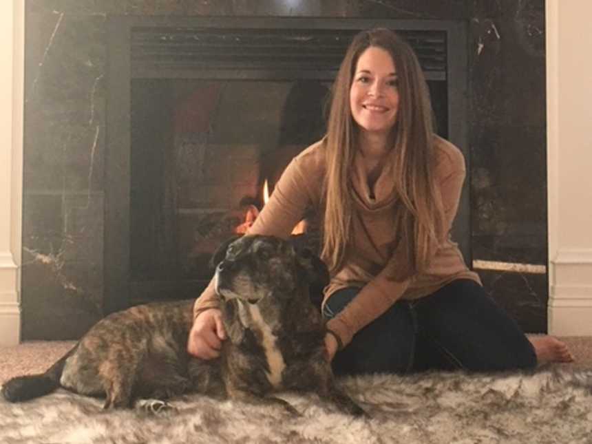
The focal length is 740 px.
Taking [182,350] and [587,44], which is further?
[587,44]

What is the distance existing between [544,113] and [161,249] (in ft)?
4.52

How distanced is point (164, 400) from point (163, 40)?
133cm

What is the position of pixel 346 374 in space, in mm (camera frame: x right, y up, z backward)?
(121, -366, -1782)

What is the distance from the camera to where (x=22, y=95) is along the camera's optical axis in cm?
243

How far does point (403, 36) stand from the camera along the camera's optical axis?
2.48m

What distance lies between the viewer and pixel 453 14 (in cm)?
248

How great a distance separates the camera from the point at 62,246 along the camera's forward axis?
2.43 m

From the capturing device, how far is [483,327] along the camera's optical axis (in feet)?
5.85

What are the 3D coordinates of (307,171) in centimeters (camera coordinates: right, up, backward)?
(3, 11, -170)

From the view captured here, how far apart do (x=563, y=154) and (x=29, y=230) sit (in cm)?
179

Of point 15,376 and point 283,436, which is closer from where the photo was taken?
point 283,436

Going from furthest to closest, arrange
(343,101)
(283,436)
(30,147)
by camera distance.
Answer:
1. (30,147)
2. (343,101)
3. (283,436)

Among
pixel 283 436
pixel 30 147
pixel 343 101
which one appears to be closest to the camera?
pixel 283 436

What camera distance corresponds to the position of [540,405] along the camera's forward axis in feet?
5.10

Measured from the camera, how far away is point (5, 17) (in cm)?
240

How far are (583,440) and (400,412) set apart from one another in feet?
1.16

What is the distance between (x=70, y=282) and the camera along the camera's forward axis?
8.02 ft

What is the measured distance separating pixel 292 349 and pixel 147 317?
362 millimetres

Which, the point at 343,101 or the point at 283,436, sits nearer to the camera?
the point at 283,436

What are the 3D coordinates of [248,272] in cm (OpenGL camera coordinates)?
(-9, -10, -149)

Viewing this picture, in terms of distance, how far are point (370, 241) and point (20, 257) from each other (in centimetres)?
129

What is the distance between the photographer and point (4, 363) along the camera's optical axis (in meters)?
2.08
